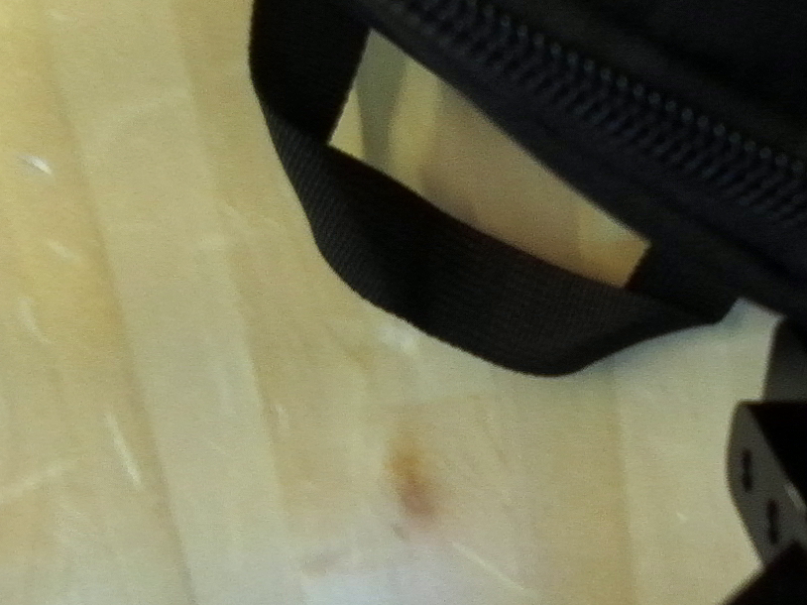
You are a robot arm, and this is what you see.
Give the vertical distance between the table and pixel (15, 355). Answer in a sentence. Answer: It's 0.000m up.
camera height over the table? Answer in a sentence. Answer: It's 0.237m up.
